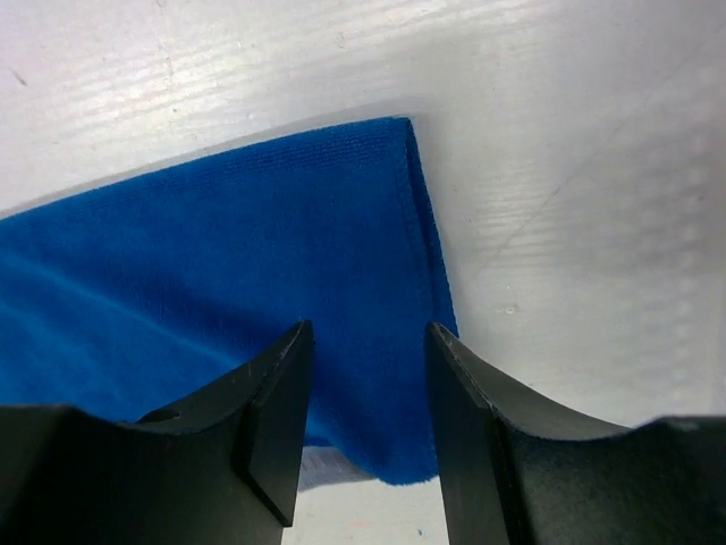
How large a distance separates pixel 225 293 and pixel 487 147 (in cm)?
11.9

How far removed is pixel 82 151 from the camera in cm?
17.5

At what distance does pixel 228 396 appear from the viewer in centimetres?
8.4

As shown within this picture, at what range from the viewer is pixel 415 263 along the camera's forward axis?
17.1 centimetres

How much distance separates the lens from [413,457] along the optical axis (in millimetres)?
186

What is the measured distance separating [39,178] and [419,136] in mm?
157

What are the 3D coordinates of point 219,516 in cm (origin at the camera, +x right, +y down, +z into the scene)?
(-2.2, 3.5, 6.5)

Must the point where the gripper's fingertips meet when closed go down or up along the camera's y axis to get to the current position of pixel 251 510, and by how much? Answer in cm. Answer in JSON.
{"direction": "down", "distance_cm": 2.2}

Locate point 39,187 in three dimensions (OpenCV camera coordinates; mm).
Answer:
(-139, -38, 184)

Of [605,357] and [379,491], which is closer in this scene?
[605,357]

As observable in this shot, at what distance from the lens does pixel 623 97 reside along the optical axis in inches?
5.66

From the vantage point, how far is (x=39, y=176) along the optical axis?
182 mm

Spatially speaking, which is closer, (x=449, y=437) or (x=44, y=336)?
(x=449, y=437)

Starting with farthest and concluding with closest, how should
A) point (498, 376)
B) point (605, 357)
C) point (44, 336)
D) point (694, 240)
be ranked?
point (44, 336) → point (605, 357) → point (694, 240) → point (498, 376)

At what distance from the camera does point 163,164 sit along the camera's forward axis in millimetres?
173

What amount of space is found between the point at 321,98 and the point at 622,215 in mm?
115

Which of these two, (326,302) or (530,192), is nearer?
(530,192)

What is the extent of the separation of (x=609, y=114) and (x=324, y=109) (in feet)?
0.316

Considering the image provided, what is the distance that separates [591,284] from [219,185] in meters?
0.148

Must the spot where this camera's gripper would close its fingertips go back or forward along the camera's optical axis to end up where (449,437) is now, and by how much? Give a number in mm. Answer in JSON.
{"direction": "back", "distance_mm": 45}

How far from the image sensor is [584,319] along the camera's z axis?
179mm

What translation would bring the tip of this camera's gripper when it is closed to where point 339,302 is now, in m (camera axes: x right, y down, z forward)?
(-0.012, -0.009, 0.032)

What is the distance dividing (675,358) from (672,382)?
0.040 ft

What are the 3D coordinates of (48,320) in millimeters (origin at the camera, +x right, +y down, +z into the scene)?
(-152, 19, 207)

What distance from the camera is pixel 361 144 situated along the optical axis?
0.154 meters

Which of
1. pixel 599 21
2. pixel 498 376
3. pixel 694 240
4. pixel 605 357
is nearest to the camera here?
pixel 498 376

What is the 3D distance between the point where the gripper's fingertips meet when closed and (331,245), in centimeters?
4.1
